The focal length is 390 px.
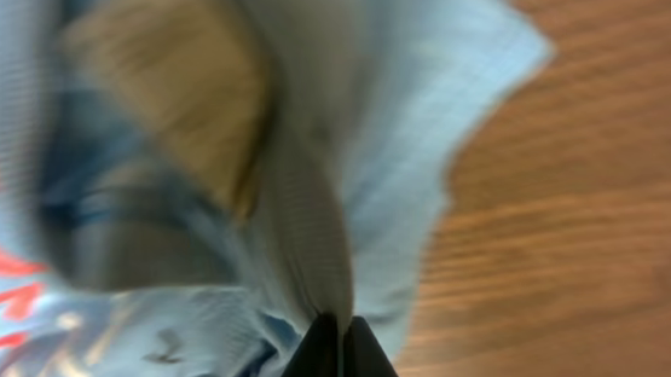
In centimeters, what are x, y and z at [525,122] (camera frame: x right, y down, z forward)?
(8.1, -2.8, 16.6)

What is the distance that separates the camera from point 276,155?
0.529 feet

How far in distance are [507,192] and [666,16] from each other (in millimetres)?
91

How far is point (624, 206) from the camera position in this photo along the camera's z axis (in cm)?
18.6

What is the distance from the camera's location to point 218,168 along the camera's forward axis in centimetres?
16.1

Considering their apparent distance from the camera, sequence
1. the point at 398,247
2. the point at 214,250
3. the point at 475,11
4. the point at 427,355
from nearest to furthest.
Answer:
the point at 475,11, the point at 214,250, the point at 398,247, the point at 427,355

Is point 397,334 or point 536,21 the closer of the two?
point 536,21

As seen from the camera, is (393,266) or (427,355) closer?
(393,266)

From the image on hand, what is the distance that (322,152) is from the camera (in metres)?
0.167

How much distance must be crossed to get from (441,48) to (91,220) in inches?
6.32

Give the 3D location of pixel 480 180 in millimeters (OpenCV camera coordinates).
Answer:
(65, -3, 176)

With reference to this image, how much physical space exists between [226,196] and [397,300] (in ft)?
0.332

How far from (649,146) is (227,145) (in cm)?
18.6

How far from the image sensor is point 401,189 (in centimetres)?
18.2

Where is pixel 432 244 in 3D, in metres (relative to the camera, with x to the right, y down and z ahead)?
(0.047, 0.027, 0.189)

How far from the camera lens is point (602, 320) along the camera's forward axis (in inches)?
8.43

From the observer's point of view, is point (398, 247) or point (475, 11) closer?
point (475, 11)

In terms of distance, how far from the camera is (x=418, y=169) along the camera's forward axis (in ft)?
0.582

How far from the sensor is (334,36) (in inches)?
5.87

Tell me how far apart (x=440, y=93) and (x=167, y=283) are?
141mm

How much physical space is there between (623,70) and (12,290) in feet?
0.895

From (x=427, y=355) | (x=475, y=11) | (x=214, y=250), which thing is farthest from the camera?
(x=427, y=355)

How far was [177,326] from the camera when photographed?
0.173 meters
